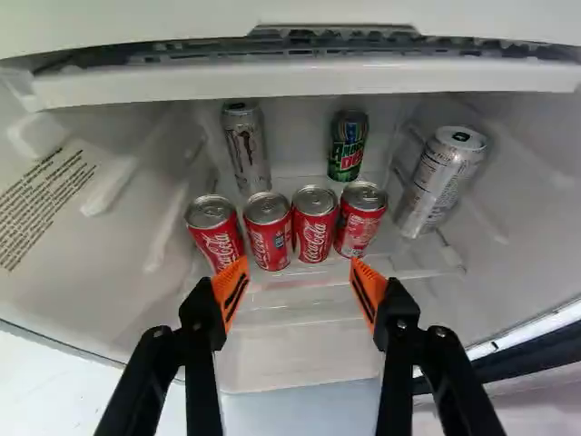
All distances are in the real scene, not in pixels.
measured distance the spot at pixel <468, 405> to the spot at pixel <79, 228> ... 0.245m
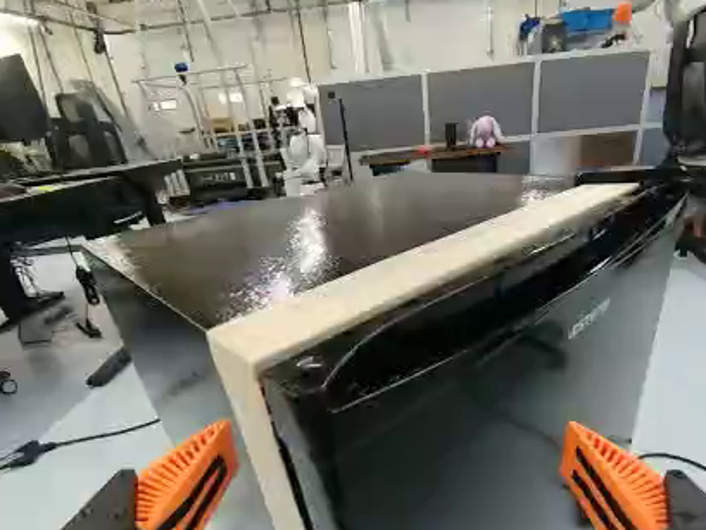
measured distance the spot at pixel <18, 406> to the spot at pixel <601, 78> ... 4.192m
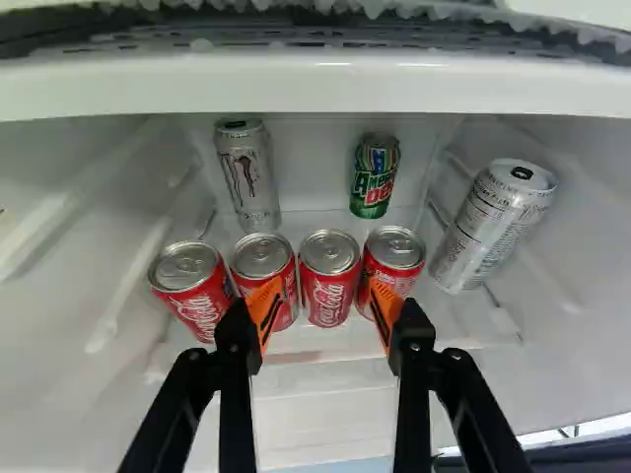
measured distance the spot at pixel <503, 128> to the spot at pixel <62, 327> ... 0.434m
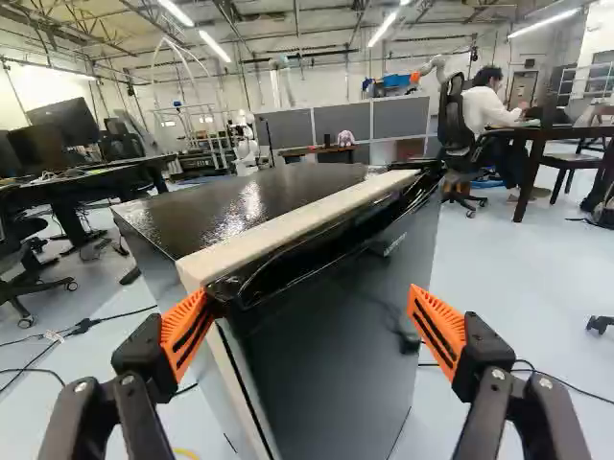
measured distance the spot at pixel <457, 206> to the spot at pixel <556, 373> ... 1.950m
